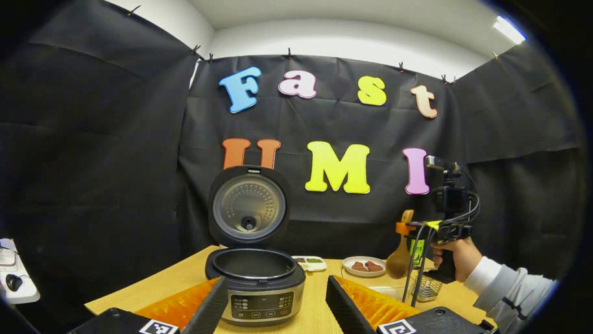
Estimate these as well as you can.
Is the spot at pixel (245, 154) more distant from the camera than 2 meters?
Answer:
no
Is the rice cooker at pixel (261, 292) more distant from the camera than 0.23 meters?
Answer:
yes
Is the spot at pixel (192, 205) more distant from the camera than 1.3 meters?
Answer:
no
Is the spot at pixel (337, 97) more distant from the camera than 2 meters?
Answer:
no
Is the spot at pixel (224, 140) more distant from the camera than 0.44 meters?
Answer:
yes
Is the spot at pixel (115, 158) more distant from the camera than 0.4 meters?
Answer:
yes
